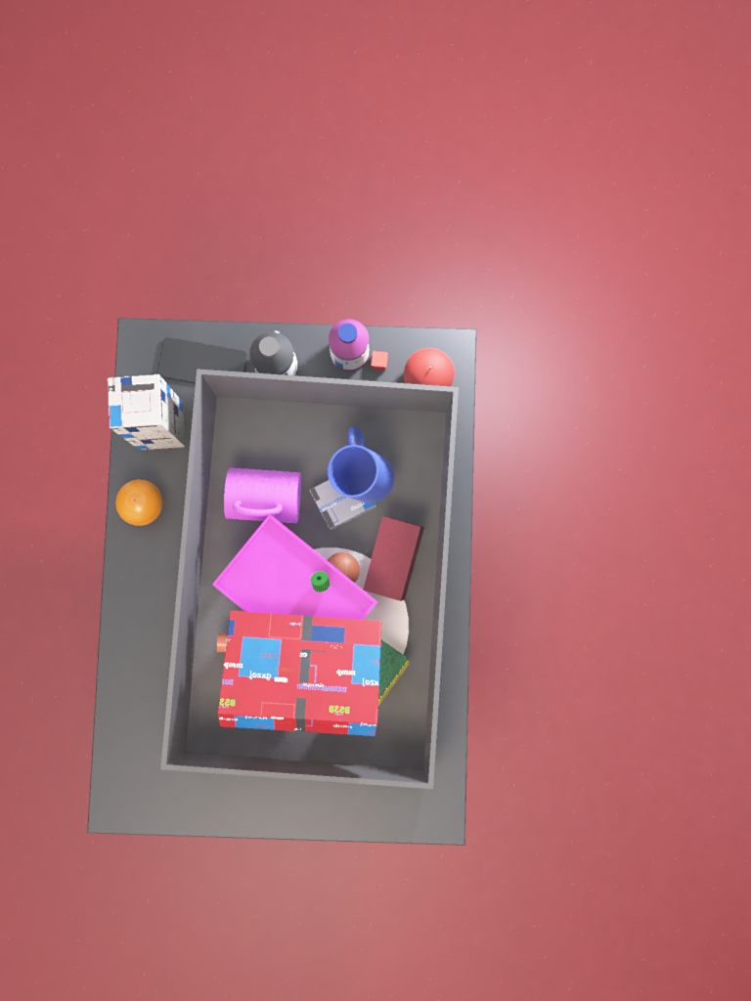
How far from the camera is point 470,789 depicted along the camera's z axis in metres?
2.40

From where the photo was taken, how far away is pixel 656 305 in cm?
252.4

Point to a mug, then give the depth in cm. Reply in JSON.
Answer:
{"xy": [262, 495], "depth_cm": 174.9}

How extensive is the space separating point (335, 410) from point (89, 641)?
0.94 metres

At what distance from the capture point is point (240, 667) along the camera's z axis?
1620 mm

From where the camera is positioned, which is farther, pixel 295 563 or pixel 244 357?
pixel 244 357

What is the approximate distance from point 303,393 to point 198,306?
0.85 metres

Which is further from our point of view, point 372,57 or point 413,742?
point 372,57

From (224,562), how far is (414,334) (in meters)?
0.50

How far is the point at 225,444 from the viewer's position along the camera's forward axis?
6.040 ft

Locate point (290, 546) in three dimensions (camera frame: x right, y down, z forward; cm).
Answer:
(-13.1, 7.2, 170.8)

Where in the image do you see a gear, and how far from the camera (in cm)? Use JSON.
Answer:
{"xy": [320, 582], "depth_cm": 167.4}

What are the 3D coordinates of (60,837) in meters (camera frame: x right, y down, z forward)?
(-0.682, 0.728, 2.388)

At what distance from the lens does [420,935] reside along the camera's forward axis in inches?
93.15

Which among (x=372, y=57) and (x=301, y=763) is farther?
(x=372, y=57)

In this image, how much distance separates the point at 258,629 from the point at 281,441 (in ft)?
1.14

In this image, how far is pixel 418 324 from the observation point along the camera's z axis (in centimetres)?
251.8

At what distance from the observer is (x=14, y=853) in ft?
7.82

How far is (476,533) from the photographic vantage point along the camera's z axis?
2.46 m
